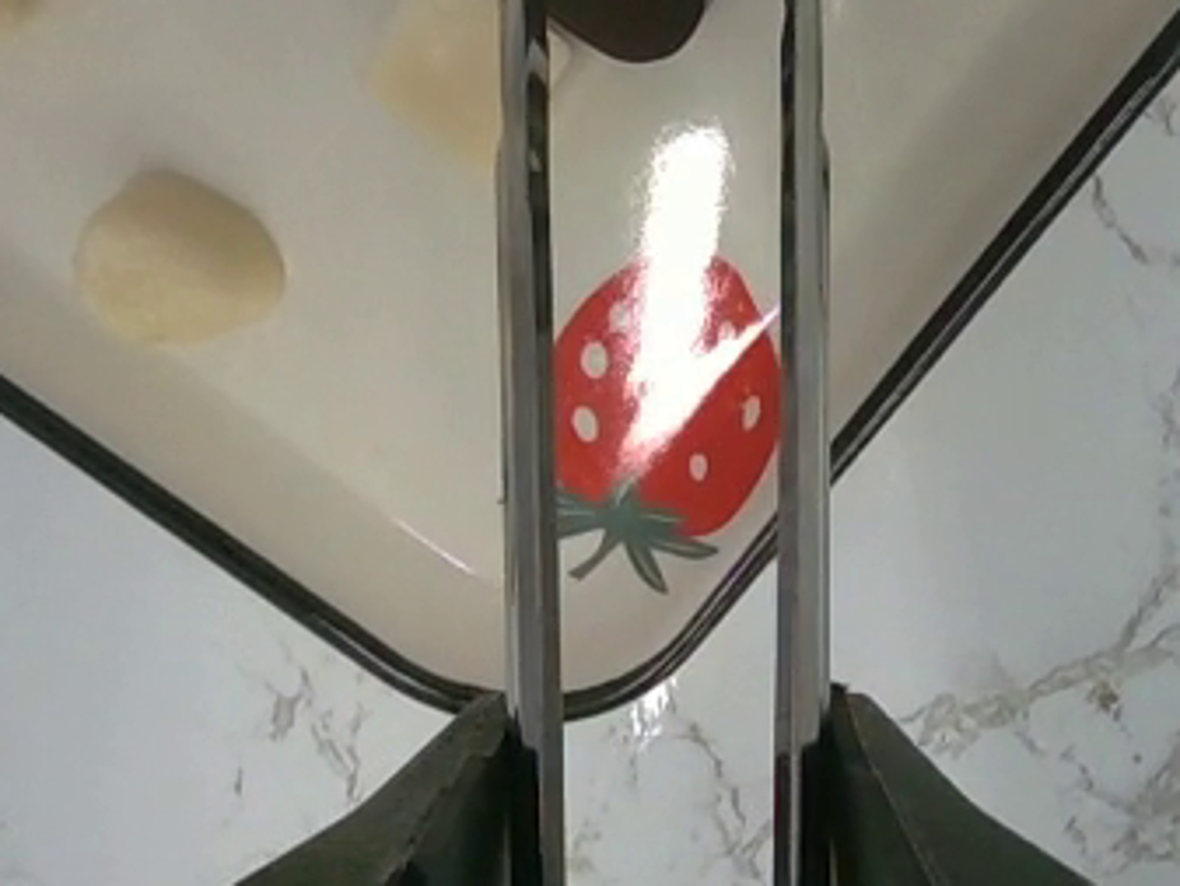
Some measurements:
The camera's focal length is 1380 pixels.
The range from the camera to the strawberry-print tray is 26.1 cm.
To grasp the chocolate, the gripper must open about 3.3 cm.
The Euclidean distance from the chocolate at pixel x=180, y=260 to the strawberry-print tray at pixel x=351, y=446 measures 4.5 cm.
